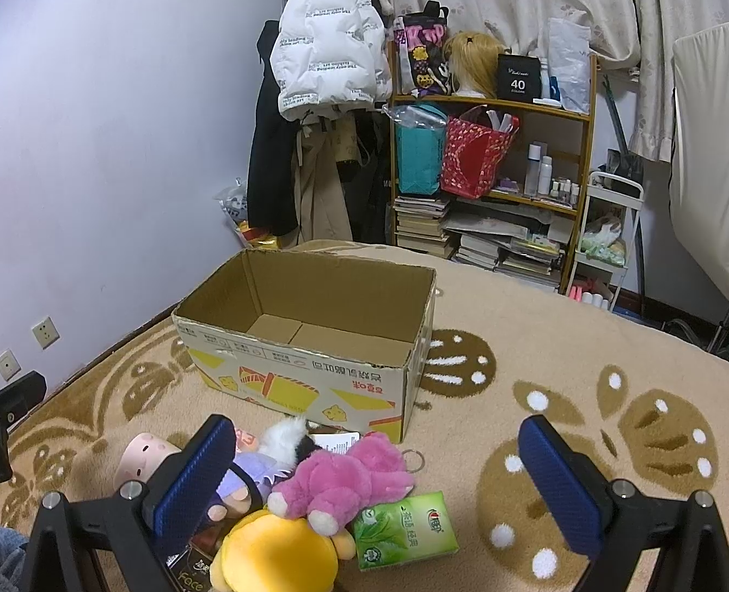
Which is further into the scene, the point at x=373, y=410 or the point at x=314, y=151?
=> Looks like the point at x=314, y=151.
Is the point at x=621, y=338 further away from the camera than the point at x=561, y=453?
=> yes
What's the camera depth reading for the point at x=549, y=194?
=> It's 102.5 centimetres away.
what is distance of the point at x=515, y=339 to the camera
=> It's about 41.1 centimetres away.
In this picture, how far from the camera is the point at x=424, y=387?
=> That's 35.5 centimetres.
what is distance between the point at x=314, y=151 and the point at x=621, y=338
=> Close to 109.2 centimetres.
